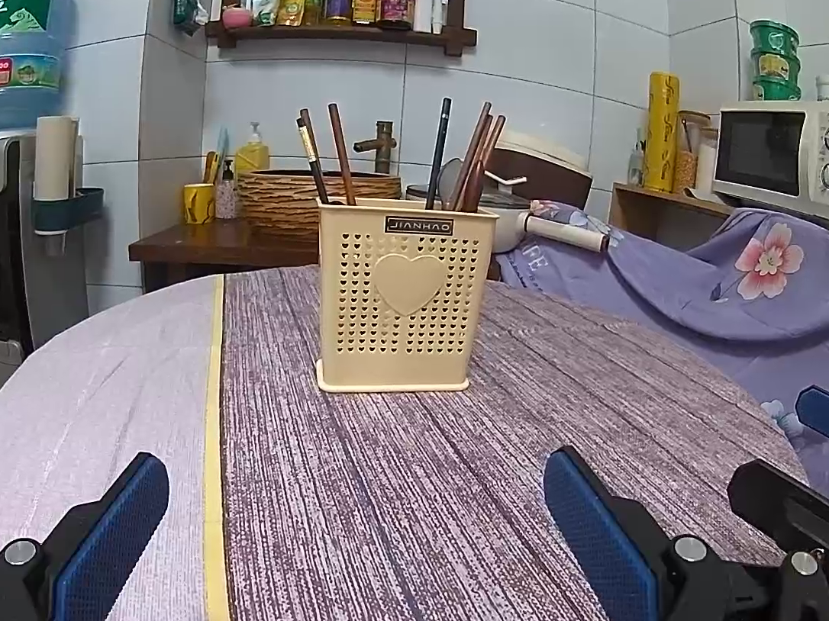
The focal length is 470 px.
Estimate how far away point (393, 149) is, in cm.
128.9
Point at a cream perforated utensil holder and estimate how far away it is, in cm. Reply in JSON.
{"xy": [402, 271], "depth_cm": 35.8}
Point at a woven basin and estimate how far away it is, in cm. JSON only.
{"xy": [279, 199], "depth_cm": 93.4}
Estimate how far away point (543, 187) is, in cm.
106.5
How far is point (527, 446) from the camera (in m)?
0.32
